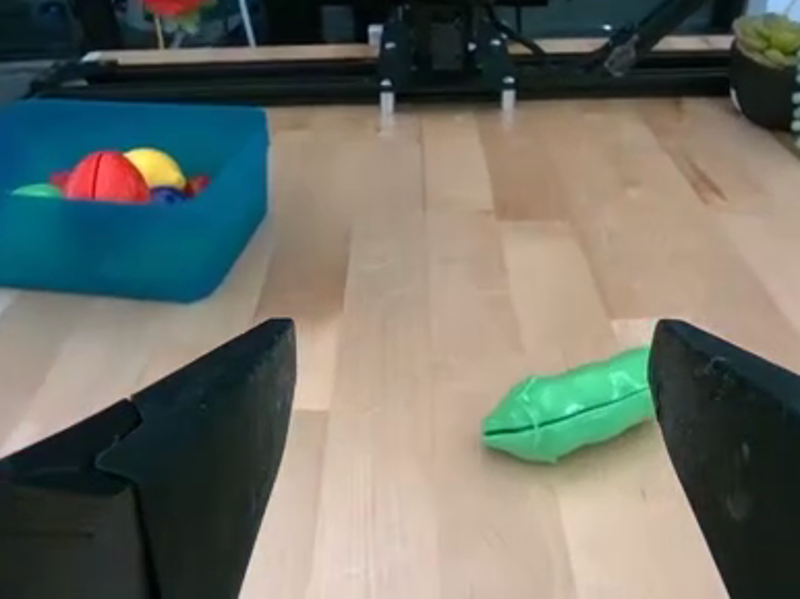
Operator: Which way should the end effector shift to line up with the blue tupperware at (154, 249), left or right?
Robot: Left, judging by the image.
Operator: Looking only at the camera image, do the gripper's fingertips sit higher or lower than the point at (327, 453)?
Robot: In the camera image, the gripper's fingertips appear higher than the point at (327, 453).
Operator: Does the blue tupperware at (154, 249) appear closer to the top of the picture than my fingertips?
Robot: Yes.
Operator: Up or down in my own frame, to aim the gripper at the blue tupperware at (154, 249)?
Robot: Go down.
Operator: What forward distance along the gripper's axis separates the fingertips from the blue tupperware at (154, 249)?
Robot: 22.6 centimeters ahead.
